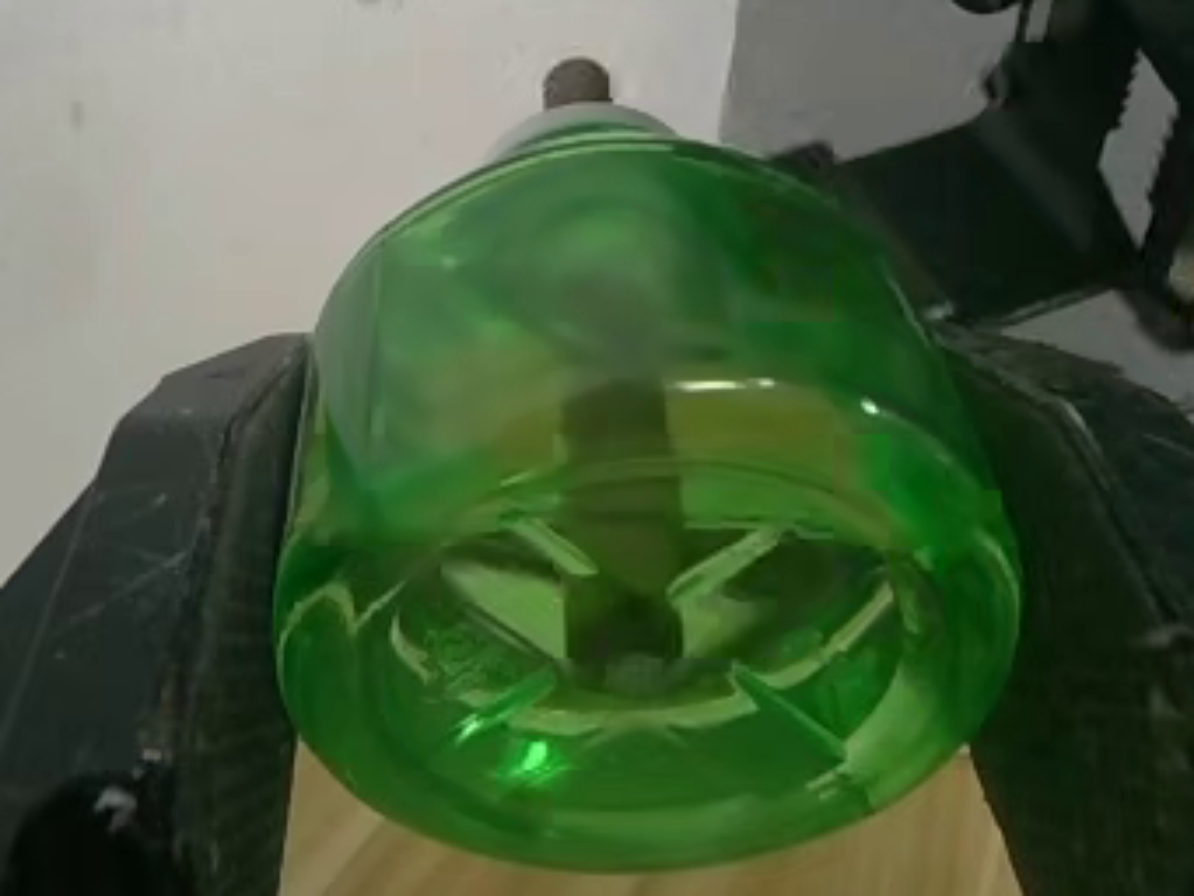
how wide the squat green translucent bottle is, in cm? About 3.9cm across.
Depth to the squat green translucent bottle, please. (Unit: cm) 7.5cm or so.
